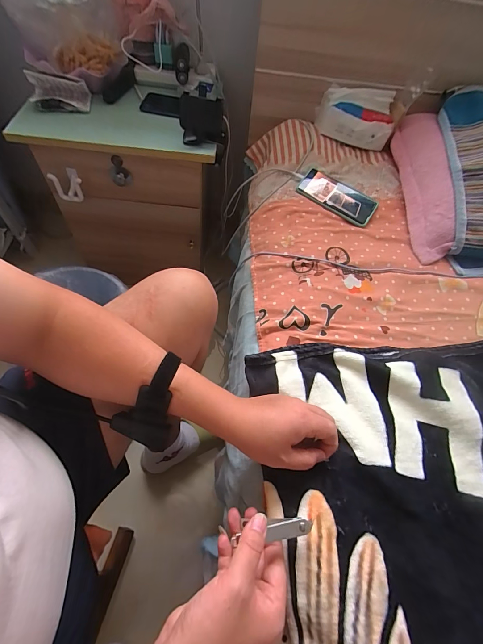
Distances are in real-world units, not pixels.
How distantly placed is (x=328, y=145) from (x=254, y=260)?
1.140 ft

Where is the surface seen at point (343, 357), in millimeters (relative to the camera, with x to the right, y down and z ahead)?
(145, 50, 436)

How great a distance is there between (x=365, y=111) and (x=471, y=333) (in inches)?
21.06

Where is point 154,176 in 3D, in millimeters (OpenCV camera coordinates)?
(-189, -317, 670)

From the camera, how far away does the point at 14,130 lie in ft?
1.909

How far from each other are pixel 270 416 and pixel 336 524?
129 mm

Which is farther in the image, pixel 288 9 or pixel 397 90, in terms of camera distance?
pixel 397 90

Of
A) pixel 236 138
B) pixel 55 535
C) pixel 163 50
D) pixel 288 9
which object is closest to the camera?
pixel 55 535

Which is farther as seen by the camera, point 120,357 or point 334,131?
point 334,131

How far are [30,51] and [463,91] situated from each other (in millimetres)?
933

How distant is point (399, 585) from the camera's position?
0.976 ft

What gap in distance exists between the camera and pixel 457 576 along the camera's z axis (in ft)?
0.988

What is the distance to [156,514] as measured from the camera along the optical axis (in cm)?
71.0

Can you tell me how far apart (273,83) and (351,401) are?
29.79 inches

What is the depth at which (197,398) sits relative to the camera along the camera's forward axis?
346 mm

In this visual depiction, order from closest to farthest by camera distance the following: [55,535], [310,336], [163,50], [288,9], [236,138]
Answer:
[55,535] < [310,336] < [288,9] < [163,50] < [236,138]

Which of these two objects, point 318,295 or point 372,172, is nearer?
point 318,295

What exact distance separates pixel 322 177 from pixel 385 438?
0.546 meters

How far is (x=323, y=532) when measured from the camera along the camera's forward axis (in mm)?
323

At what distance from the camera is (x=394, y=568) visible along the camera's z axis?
0.999 ft

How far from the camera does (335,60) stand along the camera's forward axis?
69.7 centimetres

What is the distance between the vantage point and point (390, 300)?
0.543 meters

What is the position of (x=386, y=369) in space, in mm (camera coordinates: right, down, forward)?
(197, 65, 417)
